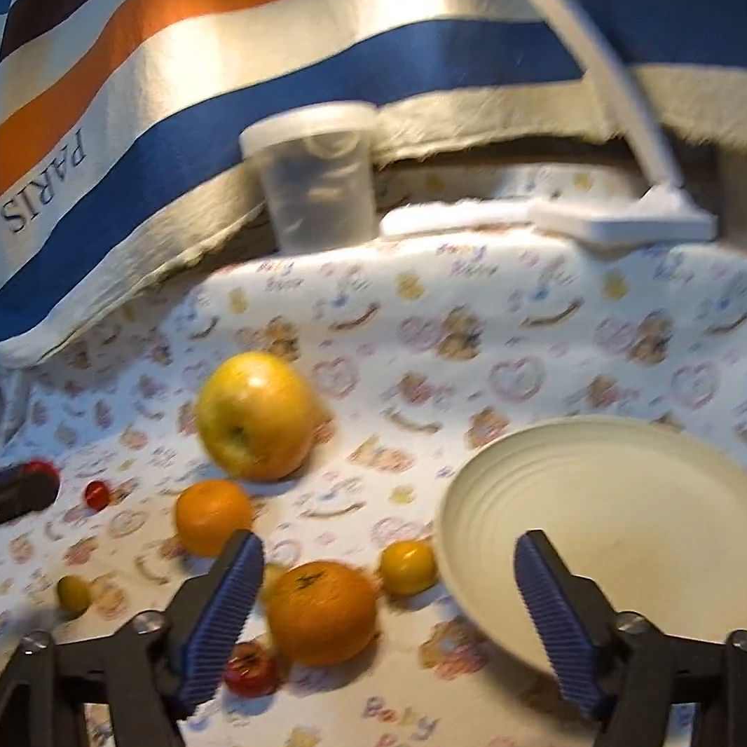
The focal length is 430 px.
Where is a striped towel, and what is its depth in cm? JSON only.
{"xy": [92, 207], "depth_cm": 25.8}
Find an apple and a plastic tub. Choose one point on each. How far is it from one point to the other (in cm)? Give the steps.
Apple: pixel (258, 413), depth ≈ 26.6 cm
Plastic tub: pixel (310, 156), depth ≈ 25.0 cm
Difference across the image ≈ 17.8 cm
Depth difference = 26.6 - 25.0 = 1.6 cm
Straight-line distance = √(difference across the image² + depth difference²) = √(17.8² + 1.6²) = 17.9 cm
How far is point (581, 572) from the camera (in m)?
0.189
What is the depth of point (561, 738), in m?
0.123
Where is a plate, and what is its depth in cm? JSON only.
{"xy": [640, 507], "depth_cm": 21.7}
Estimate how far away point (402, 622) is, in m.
0.187
